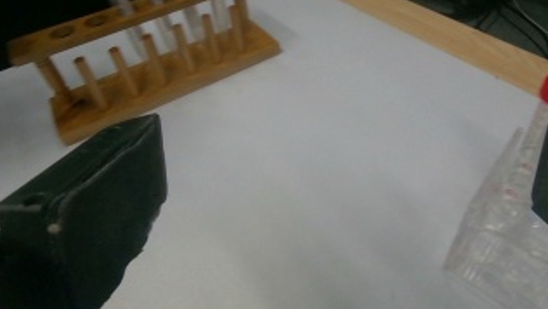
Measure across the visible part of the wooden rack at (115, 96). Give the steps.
Actual size: about 21.6 cm
Edges: (51, 88), (249, 18)
Size in pixels = sqrt((249 - 51)^2 + (88 - 18)^2) = 210 px
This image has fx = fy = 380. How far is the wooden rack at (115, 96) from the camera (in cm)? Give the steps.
Depth = focal length * actual size / size in pixels = 380 * 21.6 / 210 = 39.1 cm
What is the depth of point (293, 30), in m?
0.482
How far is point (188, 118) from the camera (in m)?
0.374
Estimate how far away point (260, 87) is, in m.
0.403
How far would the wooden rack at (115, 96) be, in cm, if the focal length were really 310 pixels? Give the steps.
Depth = focal length * actual size / size in pixels = 310 * 21.6 / 210 = 31.9 cm
